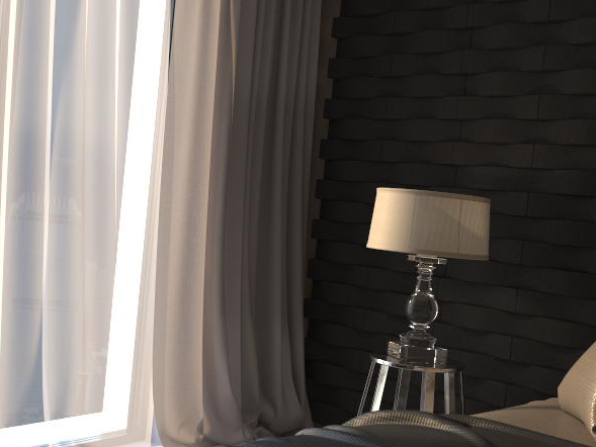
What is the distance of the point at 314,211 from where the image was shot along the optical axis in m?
4.56

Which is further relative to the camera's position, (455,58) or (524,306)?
(455,58)

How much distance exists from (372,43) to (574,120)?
115 cm

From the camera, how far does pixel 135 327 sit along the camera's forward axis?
374cm

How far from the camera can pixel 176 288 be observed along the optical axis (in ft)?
12.7

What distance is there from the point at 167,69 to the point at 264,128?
62 cm

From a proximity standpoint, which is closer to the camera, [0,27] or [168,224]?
[0,27]

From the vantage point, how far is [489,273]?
3711mm

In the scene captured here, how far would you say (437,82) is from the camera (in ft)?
13.0

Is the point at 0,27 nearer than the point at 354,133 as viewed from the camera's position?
Yes

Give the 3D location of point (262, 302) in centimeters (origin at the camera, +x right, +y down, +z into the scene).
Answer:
(-17, 38, 425)

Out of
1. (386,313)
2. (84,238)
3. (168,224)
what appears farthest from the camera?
(386,313)

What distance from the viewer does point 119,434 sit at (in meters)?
3.73

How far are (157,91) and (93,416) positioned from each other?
1353mm

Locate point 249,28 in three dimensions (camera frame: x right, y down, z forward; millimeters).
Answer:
(-215, -873, 4058)

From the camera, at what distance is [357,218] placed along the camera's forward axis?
4.25 meters

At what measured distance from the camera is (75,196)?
3.38 meters

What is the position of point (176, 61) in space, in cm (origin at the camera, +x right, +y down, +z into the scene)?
(-50, -67, 375)

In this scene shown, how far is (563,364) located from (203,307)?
5.14ft

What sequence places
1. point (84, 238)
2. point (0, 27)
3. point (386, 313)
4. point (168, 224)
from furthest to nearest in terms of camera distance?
point (386, 313)
point (168, 224)
point (84, 238)
point (0, 27)

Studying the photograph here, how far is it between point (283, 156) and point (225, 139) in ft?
1.67

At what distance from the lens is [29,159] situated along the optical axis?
10.6ft

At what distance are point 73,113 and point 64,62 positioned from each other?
19 centimetres
